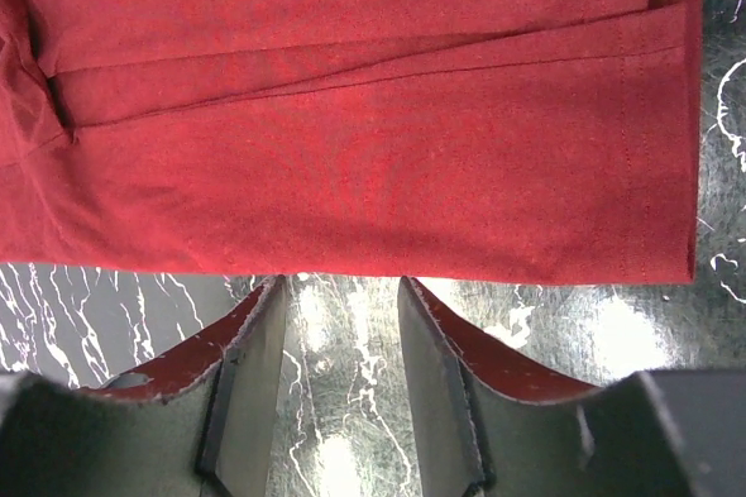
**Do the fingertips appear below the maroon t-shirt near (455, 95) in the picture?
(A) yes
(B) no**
(A) yes

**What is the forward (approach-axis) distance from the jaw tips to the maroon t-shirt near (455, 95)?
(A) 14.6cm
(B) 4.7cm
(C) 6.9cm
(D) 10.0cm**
(D) 10.0cm

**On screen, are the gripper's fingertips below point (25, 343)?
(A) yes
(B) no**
(B) no

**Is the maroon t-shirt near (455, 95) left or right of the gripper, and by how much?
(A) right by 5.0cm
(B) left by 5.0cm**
(A) right by 5.0cm

